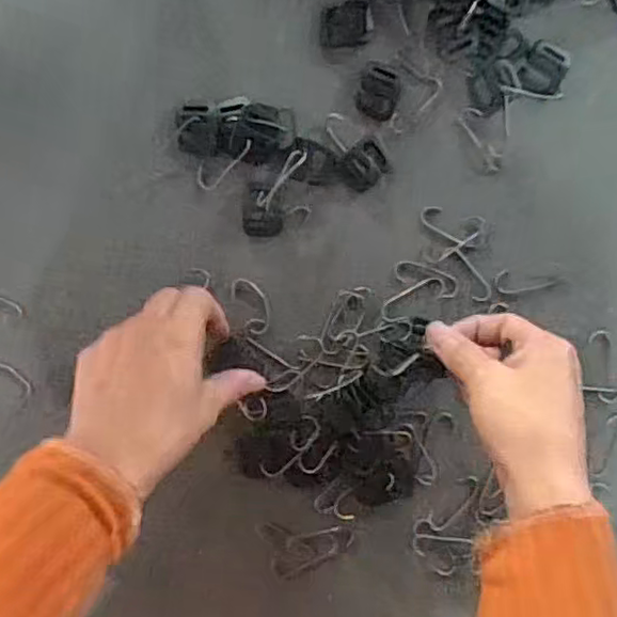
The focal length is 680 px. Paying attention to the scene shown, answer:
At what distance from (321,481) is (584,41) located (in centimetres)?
32.1

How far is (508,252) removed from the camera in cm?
43.8

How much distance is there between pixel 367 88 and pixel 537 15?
0.371 ft

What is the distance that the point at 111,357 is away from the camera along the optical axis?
355mm

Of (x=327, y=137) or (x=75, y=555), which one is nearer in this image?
(x=75, y=555)

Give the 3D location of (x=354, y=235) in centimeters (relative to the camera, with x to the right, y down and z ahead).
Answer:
(2.9, -4.6, 43.0)

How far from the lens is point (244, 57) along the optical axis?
0.42 metres

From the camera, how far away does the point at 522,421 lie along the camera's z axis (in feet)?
1.06

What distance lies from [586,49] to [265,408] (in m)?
0.30

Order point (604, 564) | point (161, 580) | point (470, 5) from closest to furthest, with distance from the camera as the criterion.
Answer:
1. point (604, 564)
2. point (470, 5)
3. point (161, 580)

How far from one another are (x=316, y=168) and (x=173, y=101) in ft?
0.31

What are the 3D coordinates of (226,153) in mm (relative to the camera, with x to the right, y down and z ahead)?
(-50, -95, 421)

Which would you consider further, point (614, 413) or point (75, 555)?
point (614, 413)

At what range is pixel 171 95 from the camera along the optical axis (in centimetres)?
41.7

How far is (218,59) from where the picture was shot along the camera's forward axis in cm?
41.8

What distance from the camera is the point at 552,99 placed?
1.416ft

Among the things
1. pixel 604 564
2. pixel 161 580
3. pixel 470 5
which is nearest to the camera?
pixel 604 564

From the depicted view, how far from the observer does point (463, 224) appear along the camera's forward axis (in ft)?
1.42

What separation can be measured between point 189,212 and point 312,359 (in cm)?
11.9

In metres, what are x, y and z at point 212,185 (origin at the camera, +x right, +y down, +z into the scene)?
(-0.059, -0.076, 0.421)

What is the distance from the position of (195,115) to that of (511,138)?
0.649 feet

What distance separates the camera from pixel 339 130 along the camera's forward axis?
42.6 centimetres
